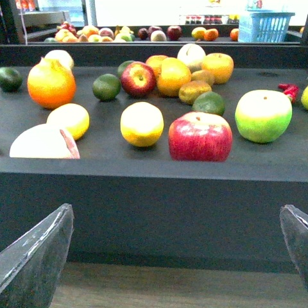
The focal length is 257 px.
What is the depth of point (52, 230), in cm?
8.2
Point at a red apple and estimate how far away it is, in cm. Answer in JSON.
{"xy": [199, 136], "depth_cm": 30.3}
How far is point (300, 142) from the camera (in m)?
0.41
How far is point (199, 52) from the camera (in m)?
0.72
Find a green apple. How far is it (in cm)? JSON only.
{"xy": [263, 115], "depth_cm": 38.1}
